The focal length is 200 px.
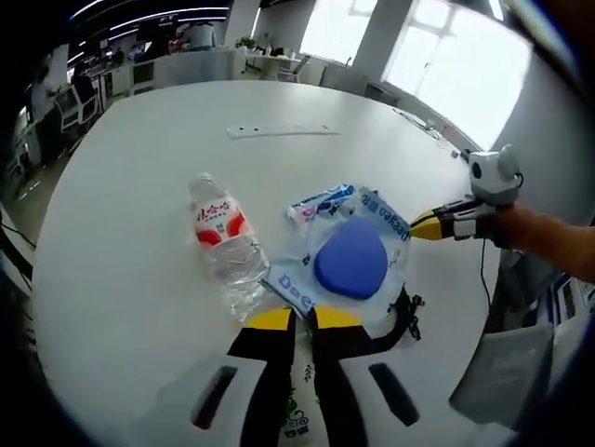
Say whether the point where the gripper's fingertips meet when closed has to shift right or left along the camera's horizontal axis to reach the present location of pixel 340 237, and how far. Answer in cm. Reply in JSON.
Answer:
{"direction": "right", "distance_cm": 4.1}

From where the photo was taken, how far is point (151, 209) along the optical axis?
200 millimetres

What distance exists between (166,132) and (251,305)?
398 millimetres

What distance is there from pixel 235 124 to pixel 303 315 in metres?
0.416

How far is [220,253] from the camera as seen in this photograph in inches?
5.70

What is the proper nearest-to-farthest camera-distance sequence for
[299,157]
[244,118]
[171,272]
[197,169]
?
[171,272] < [197,169] < [299,157] < [244,118]

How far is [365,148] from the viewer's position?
18.45 inches

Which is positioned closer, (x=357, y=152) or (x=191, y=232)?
(x=191, y=232)

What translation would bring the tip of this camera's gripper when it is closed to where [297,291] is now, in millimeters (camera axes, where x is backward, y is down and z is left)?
(-10, -1, 1)

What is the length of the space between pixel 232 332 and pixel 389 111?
1.381 m

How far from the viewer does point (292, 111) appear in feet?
1.701

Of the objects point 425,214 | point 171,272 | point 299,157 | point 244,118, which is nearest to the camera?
point 171,272

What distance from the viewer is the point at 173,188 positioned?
23.1cm

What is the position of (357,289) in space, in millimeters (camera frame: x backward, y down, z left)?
(-166, 61, -50)

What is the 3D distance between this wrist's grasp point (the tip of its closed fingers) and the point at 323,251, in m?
0.060

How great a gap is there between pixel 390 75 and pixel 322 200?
2.906 meters

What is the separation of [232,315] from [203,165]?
0.231 m

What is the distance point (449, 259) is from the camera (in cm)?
28.8

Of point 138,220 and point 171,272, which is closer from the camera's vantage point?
point 171,272

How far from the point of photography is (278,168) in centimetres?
31.5

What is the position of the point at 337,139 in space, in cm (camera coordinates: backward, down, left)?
(-45.7, -20.7, -8.8)

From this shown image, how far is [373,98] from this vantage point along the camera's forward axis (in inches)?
73.14

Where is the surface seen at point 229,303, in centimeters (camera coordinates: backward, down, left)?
(-15.5, 7.2, 6.5)

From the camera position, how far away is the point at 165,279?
0.157m

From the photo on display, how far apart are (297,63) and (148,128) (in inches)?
126.71

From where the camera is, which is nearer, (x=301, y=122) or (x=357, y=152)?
(x=357, y=152)

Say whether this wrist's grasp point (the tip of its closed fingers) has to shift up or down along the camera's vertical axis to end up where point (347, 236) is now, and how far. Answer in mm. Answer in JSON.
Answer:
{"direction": "up", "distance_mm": 36}
